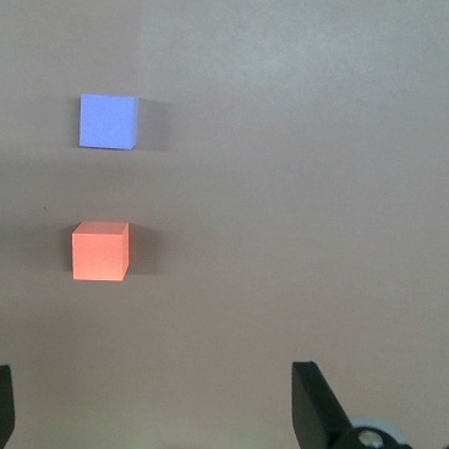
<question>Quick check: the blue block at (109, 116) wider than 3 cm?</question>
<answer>yes</answer>
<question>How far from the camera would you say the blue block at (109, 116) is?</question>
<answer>about 0.546 m</answer>
